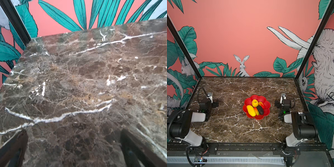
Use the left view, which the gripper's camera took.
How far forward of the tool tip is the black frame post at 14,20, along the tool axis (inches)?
About 14in
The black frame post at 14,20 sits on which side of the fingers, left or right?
Left
